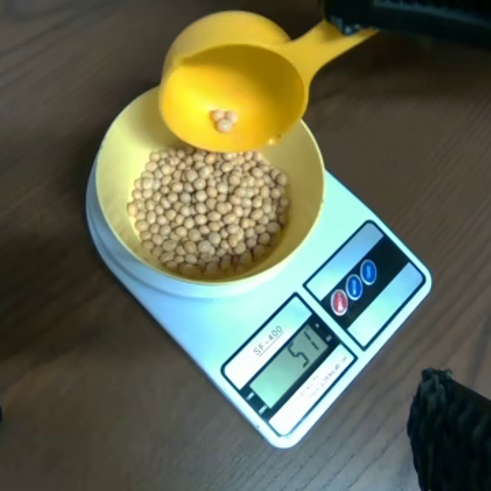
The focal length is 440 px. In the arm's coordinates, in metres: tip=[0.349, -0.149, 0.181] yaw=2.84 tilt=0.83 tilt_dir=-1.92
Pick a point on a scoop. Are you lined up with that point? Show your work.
Scoop: pixel (232, 93)
Going straight down, the gripper lands at: (191, 414)
Error right in the image ≈ 0.015 m
Error up in the image ≈ 0.140 m
Image right, in the arm's axes = (cos(yaw), sin(yaw)) = (cos(2.84), sin(2.84)) = (-0.955, 0.297)
Image up, in the arm's axes = (-sin(yaw), cos(yaw)) = (-0.297, -0.955)
Move = error right × image right + error up × image up = 0.015 × (-0.955, 0.297) + 0.140 × (-0.297, -0.955) = (-0.056, -0.129) m
Goal = tip + move = (0.349, -0.149) + (-0.056, -0.129) = (0.293, -0.278) m
Distance to move = √((-0.056)² + (-0.129)²) = 0.141 m
Lined up (within 0.02 m)? 0.141 ≥ 0.02, so no
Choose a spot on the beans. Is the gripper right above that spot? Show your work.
Beans: pixel (207, 212)
Going straight down, the gripper lands at: (191, 414)
Error right in the image ≈ 0.007 m
Error up in the image ≈ 0.115 m
Image right, in the arm's axes = (cos(yaw), sin(yaw)) = (cos(2.84), sin(2.84)) = (-0.955, 0.297)
Image up, in the arm's axes = (-sin(yaw), cos(yaw)) = (-0.297, -0.955)
Move = error right × image right + error up × image up = 0.007 × (-0.955, 0.297) + 0.115 × (-0.297, -0.955) = (-0.041, -0.108) m
Goal = tip + move = (0.349, -0.149) + (-0.041, -0.108) = (0.308, -0.257) m
Distance to move = √((-0.041)² + (-0.108)²) = 0.116 m
Lined up (within 0.02 m)? 0.116 ≥ 0.02, so no
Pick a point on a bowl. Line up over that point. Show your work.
Bowl: pixel (111, 191)
Going straight down, the gripper lands at: (191, 414)
Error right in the image ≈ -0.047 m
Error up in the image ≈ 0.115 m
Image right, in the arm's axes = (cos(yaw), sin(yaw)) = (cos(2.84), sin(2.84)) = (-0.955, 0.297)
Image up, in the arm's axes = (-sin(yaw), cos(yaw)) = (-0.297, -0.955)
Move = error right × image right + error up × image up = -0.047 × (-0.955, 0.297) + 0.115 × (-0.297, -0.955) = (0.011, -0.124) m
Goal = tip + move = (0.349, -0.149) + (0.011, -0.124) = (0.360, -0.273) m
Distance to move = √(0.011² + (-0.124)²) = 0.124 m
Lined up before moving (within 0.02 m)? 0.124 ≥ 0.02, so no
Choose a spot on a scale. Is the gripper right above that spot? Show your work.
Scale: pixel (389, 233)
Going straight down, the gripper lands at: (191, 414)
Error right in the image ≈ 0.132 m
Error up in the image ≈ 0.115 m
Image right, in the arm's axes = (cos(yaw), sin(yaw)) = (cos(2.84), sin(2.84)) = (-0.955, 0.297)
Image up, in the arm's axes = (-sin(yaw), cos(yaw)) = (-0.297, -0.955)
Move = error right × image right + error up × image up = 0.132 × (-0.955, 0.297) + 0.115 × (-0.297, -0.955) = (-0.160, -0.071) m
Goal = tip + move = (0.349, -0.149) + (-0.160, -0.071) = (0.189, -0.220) m
Distance to move = √((-0.160)² + (-0.071)²) = 0.175 m
Lined up (within 0.02 m)? 0.175 ≥ 0.02, so no
